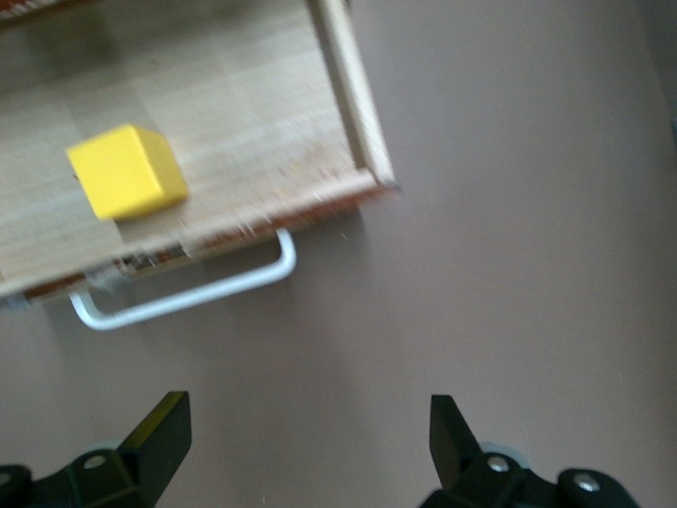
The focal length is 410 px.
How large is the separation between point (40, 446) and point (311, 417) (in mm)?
307

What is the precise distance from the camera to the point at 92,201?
27.1 cm

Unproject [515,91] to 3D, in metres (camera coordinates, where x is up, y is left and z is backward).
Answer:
(0.170, -0.181, -0.421)

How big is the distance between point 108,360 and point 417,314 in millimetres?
342

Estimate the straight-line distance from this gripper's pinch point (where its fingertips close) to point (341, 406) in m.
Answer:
0.306

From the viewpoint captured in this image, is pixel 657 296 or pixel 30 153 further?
pixel 657 296

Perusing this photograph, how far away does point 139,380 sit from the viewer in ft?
1.473

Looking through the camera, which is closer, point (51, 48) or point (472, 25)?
point (51, 48)

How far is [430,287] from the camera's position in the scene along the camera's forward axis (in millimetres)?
439

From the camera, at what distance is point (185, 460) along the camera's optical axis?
457 mm

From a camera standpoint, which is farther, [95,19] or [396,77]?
[396,77]

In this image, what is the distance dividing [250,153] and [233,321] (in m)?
0.203

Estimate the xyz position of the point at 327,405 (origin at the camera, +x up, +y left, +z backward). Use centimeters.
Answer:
(-16.6, 1.5, -45.0)

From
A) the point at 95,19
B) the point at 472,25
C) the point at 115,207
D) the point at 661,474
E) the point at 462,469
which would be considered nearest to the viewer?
the point at 462,469

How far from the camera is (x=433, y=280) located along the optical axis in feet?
1.438

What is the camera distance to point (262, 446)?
0.455m

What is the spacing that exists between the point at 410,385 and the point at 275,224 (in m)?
0.279

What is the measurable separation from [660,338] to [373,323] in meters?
0.314

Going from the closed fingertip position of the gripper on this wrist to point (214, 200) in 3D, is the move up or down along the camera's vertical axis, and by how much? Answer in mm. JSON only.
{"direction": "up", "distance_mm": 103}

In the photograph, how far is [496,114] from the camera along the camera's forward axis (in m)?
0.423

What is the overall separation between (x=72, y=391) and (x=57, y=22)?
0.367 m

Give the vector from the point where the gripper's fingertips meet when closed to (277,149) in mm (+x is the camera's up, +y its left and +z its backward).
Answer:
(141, 38, -150)

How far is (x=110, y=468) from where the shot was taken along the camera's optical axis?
104 mm

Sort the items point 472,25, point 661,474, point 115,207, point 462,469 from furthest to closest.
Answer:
point 661,474
point 472,25
point 115,207
point 462,469

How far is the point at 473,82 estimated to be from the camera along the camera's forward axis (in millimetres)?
420

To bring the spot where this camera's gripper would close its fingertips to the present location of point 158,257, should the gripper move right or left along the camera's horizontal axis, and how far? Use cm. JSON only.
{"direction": "left", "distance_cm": 11.1}

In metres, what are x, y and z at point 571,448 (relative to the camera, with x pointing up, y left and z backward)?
(-0.216, -0.258, -0.454)
